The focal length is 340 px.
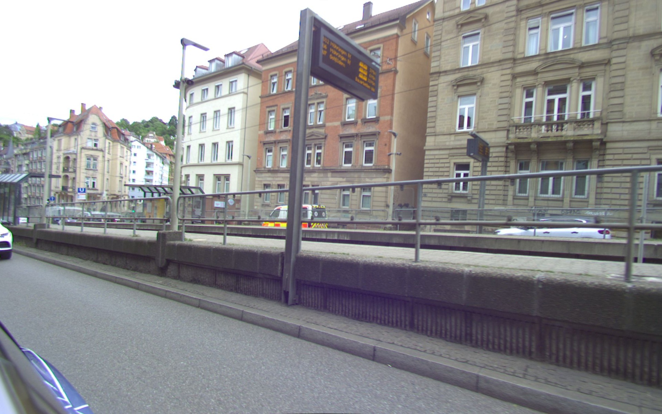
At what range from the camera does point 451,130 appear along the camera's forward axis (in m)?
22.2

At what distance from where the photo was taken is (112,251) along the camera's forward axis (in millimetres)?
8571

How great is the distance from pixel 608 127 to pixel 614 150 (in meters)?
1.23

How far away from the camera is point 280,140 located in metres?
31.8

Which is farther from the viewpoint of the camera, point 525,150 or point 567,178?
point 525,150

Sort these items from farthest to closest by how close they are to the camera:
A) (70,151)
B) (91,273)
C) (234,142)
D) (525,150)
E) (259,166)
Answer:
(70,151)
(234,142)
(259,166)
(525,150)
(91,273)

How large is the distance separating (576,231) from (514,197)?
247 inches

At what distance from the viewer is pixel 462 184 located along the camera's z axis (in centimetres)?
2573

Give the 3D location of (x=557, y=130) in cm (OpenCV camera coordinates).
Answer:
(1230, -390, 1831)

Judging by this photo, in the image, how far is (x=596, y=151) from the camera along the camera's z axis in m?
17.5

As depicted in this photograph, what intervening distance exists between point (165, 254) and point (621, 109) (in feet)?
69.8

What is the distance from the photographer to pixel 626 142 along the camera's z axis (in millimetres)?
16839

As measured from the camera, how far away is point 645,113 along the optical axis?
1647cm

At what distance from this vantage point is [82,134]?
64.6m

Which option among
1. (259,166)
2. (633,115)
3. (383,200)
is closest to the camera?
(383,200)

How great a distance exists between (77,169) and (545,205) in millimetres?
75090

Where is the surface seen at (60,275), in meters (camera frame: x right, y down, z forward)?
(-6.32, 1.60, 8.20)

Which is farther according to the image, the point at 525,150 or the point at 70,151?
the point at 70,151

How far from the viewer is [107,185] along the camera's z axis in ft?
229

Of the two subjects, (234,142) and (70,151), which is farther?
(70,151)

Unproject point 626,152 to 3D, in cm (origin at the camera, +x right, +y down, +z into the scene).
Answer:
(1469, -254, 1682)

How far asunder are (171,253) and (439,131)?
1998 cm

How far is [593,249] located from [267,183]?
26911 mm
